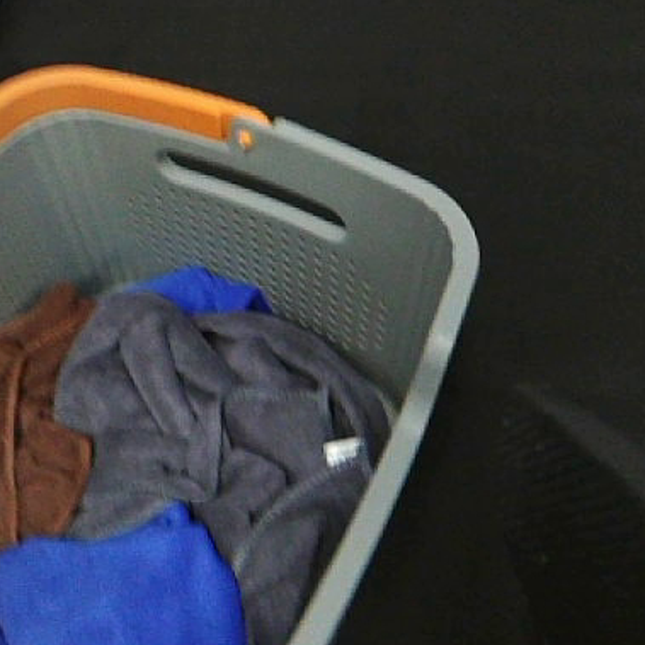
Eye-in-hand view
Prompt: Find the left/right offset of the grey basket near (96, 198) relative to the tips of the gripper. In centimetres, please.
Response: From here, 8.3 cm left.

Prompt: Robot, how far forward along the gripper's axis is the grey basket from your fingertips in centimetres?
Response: Roughly 38.0 cm.

